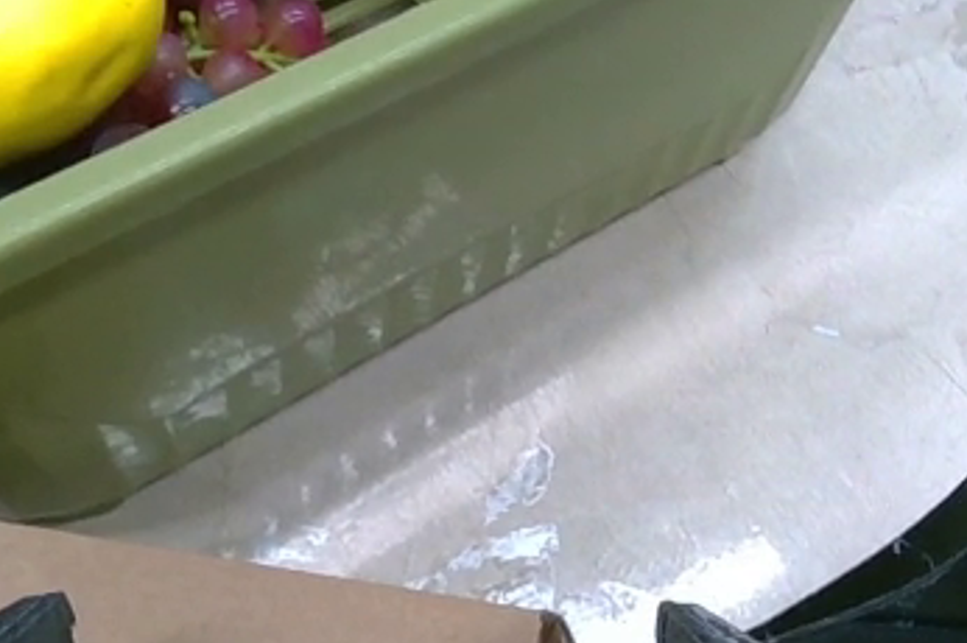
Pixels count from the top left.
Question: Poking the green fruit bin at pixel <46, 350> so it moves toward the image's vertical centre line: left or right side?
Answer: left

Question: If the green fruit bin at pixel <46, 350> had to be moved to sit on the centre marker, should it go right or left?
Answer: right

